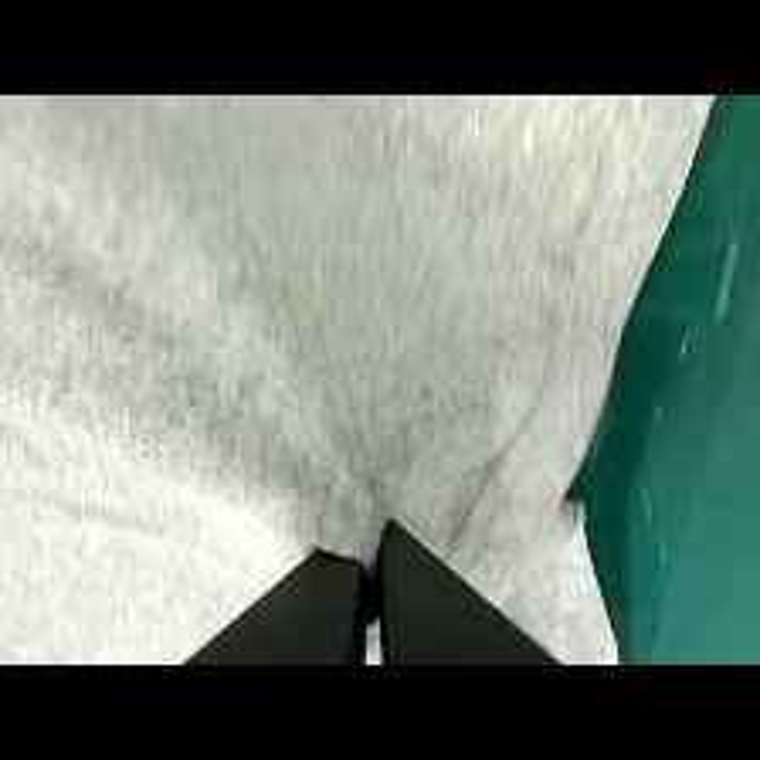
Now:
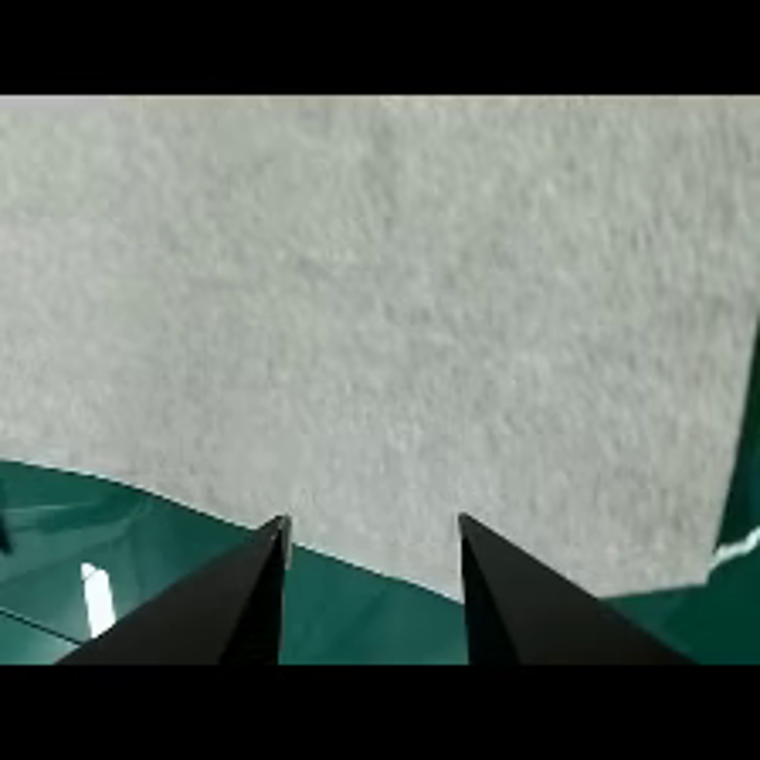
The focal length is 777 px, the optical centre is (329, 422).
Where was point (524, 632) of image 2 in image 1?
on the gripper
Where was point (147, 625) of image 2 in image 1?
on the gripper
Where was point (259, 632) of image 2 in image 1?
on the gripper
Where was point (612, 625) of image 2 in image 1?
on the gripper
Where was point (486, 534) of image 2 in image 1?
on the gripper
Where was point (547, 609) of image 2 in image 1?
on the gripper
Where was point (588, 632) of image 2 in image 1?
on the gripper
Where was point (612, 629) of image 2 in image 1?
on the gripper
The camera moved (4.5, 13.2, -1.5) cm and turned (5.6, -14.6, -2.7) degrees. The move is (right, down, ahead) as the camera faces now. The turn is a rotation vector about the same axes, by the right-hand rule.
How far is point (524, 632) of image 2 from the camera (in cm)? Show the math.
Same point in image 1: it moves with the camera, so can't triangulate
Depth by eye ≈ 11.7 cm
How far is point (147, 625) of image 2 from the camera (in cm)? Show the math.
Same point in image 1: it moves with the camera, so can't triangulate
Depth by eye ≈ 11.5 cm
